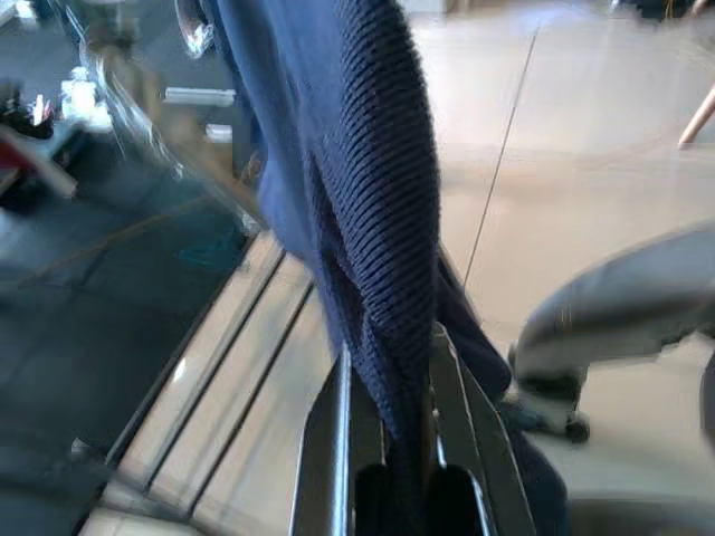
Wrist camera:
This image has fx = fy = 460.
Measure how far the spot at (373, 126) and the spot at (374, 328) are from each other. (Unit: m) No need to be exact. About 0.03 m, straight-line.
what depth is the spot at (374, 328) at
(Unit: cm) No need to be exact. 7 cm or so.
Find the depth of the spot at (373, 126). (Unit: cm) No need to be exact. 6 cm, roughly.
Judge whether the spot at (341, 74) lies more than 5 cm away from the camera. Yep.
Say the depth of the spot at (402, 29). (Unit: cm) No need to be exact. I'd say 6 cm.
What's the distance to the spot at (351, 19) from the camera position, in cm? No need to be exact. Close to 6 cm.
